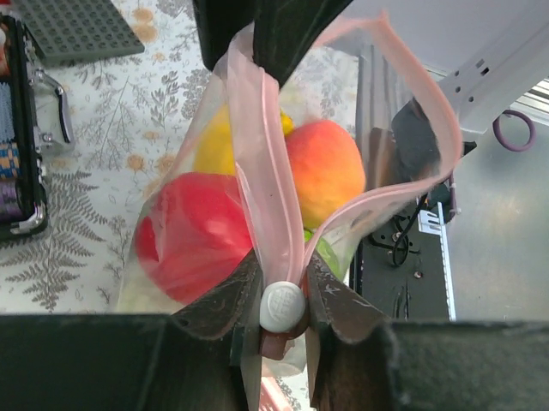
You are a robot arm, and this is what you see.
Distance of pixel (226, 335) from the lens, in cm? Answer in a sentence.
The range from the camera to pixel (226, 335) is 6 centimeters.
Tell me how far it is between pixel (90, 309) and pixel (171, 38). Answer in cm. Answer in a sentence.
Pixel (90, 309) and pixel (171, 38) sit about 41 centimeters from each other.
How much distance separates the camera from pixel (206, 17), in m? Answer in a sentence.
Pixel (206, 17) has a depth from the camera of 0.13 meters.
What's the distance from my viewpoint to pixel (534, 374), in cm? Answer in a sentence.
The distance between the lens and pixel (534, 374) is 3 centimeters.
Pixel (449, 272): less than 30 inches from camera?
Yes
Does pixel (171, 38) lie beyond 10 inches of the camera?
Yes
